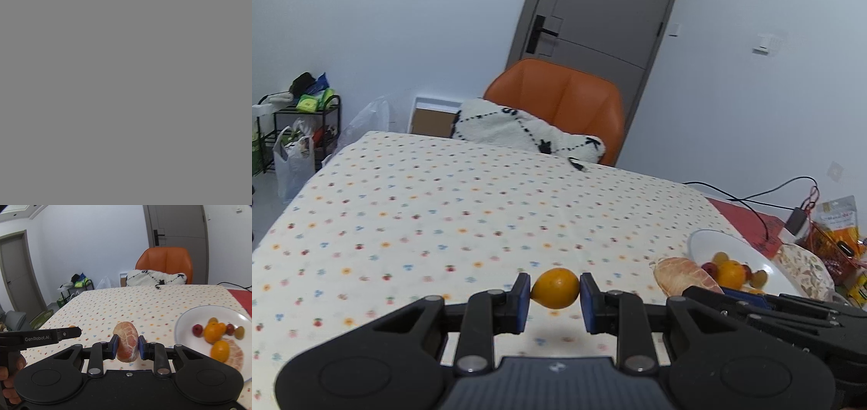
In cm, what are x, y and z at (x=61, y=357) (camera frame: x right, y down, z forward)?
(-4.9, 3.5, 7.1)

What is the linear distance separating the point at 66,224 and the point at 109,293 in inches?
75.75

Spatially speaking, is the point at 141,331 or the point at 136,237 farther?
the point at 136,237

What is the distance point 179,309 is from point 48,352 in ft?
1.23

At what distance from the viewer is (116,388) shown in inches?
1.78

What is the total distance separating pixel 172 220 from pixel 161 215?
0.16m

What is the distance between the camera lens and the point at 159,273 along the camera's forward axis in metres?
0.81

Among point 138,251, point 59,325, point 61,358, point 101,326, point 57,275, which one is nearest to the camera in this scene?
point 61,358

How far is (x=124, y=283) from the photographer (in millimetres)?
1687

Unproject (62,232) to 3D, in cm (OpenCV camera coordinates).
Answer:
(-118.0, -135.2, 149.9)

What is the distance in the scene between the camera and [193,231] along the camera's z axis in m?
1.17

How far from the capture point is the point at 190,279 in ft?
2.30

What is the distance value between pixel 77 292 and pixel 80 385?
6.497ft

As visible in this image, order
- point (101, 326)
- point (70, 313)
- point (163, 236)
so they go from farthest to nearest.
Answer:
1. point (163, 236)
2. point (70, 313)
3. point (101, 326)

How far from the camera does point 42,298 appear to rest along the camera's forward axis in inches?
83.75

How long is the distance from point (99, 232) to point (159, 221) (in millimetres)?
873

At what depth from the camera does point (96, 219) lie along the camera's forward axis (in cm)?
133.7

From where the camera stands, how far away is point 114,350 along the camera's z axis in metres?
0.10

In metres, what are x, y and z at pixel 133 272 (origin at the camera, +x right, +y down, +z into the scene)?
(0.029, -0.292, 0.895)

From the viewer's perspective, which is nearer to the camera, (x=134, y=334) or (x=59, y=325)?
(x=134, y=334)

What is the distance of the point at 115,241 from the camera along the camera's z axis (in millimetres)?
1487

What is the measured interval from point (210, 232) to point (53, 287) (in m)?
2.98

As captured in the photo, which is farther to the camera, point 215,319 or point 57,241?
point 57,241
